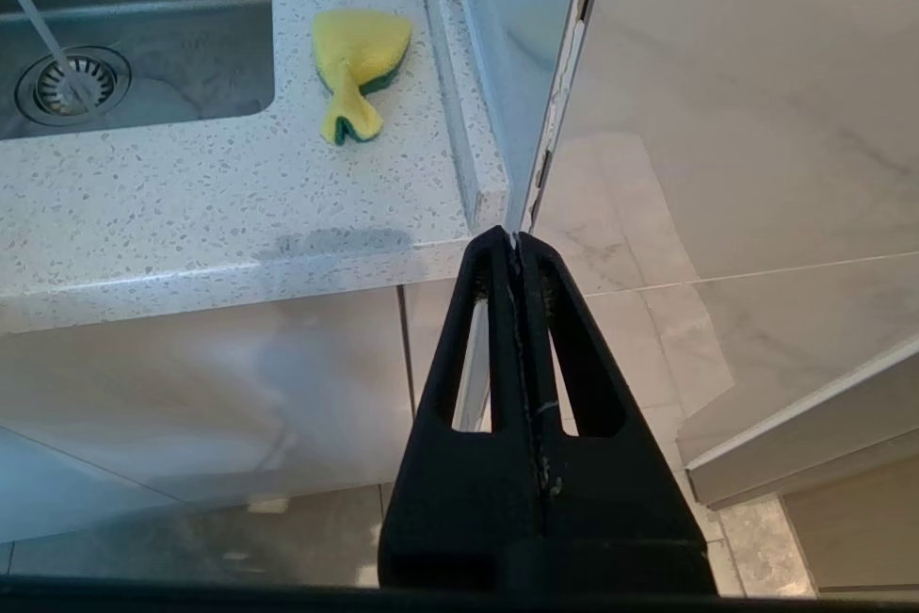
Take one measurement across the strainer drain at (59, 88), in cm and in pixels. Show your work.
True span ≈ 11.4 cm
Endpoints: (15, 95), (129, 77)
Span in the image = √((129 - 15)² + (95 - 77)²) = 115 px
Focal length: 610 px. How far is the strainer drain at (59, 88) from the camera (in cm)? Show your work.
Depth = focal length · true span / span in the image = 610 · 11.4 / 115 = 60.5 cm
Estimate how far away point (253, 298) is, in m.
0.325
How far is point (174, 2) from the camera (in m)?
0.684
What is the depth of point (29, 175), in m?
0.326
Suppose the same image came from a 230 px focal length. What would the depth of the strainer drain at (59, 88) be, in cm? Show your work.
Depth = focal length · true span / span in the image = 230 · 11.4 / 115 = 22.8 cm
